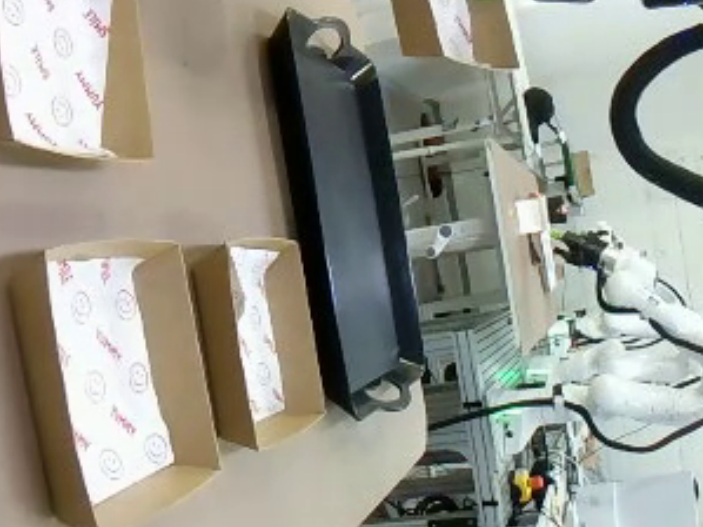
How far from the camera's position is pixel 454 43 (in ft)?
1.85

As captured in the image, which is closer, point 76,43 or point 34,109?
point 34,109

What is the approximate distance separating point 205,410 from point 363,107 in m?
0.57

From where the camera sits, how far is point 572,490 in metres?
2.76

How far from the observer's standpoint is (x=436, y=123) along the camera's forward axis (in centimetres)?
472.6

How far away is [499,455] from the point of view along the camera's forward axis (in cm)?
243.5

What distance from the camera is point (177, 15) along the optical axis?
61.0cm

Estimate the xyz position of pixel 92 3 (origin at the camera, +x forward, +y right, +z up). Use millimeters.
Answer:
(499, -160, 164)

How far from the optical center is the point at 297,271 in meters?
0.73

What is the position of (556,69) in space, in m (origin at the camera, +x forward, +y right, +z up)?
(4.413, 1.082, 1.057)

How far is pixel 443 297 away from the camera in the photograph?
2.94 m

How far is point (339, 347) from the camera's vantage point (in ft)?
2.46

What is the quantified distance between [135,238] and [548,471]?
2.46 m

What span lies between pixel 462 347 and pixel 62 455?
88.56 inches

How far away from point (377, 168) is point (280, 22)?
9.89 inches

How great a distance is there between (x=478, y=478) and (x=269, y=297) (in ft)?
6.17

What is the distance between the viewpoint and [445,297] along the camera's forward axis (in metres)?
2.94

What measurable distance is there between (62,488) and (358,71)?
0.71 m

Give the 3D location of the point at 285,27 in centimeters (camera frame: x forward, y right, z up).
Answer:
(76.4, -6.1, 21.8)
